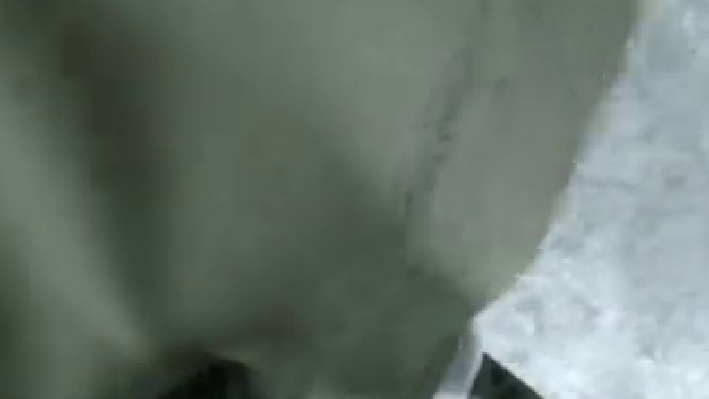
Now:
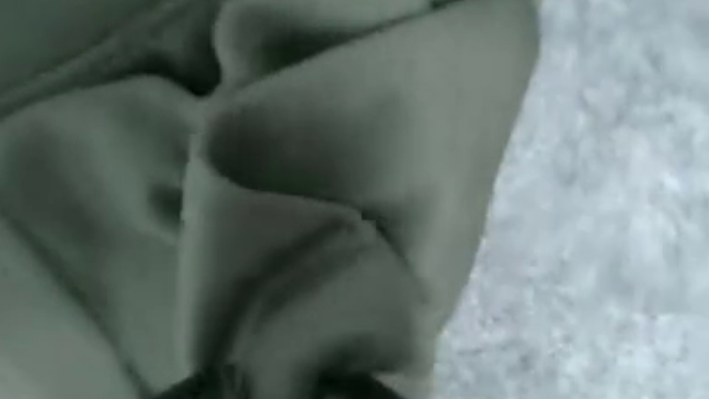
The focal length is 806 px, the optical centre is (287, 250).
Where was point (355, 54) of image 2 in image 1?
out of view
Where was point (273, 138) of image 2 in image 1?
out of view
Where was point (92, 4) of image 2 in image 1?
out of view
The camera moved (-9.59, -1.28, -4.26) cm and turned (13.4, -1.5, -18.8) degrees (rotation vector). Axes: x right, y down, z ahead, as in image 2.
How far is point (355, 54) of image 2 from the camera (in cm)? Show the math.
Match in image 1: out of view, so can't triangulate
Estimated depth ≈ 12.6 cm
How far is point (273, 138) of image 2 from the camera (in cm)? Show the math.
Match in image 1: out of view, so can't triangulate
Estimated depth ≈ 13.1 cm
